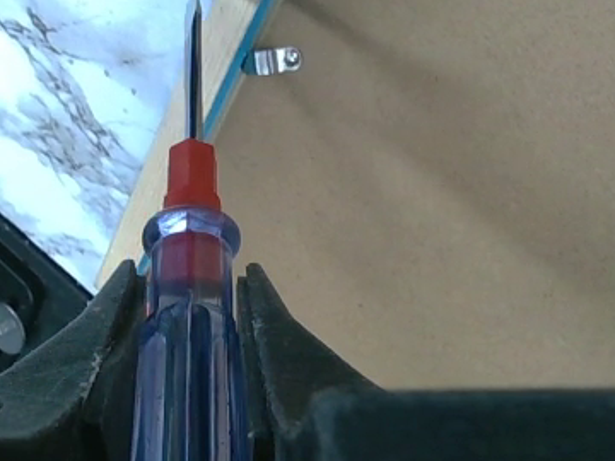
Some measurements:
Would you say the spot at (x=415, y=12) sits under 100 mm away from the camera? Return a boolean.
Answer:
false
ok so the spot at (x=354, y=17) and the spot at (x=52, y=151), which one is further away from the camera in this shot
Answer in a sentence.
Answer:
The spot at (x=52, y=151) is more distant.
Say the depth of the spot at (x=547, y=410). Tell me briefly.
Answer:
About 35 mm from the camera.
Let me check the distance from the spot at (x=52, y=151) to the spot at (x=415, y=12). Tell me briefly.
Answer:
~176 mm
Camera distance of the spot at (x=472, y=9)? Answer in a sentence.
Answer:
Its depth is about 189 mm.
